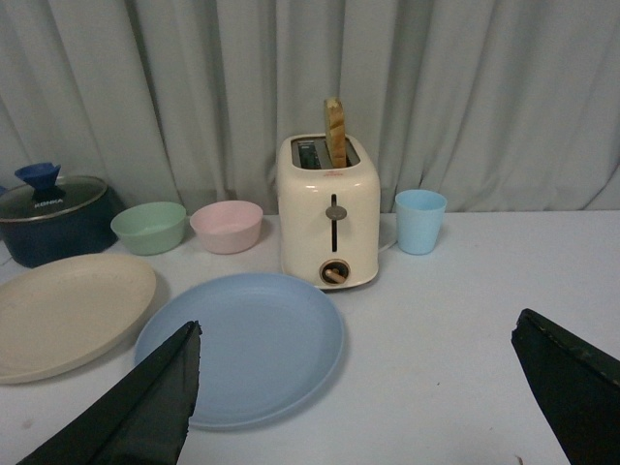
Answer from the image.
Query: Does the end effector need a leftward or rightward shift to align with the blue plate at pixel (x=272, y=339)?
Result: Left
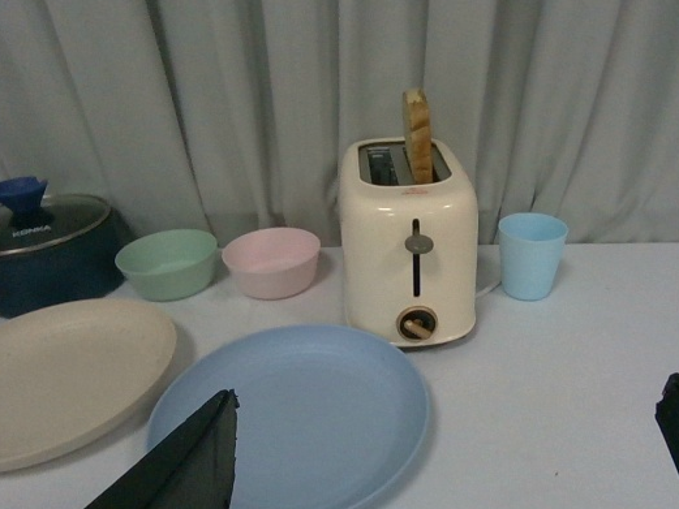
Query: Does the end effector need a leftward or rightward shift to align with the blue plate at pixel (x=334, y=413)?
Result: Left
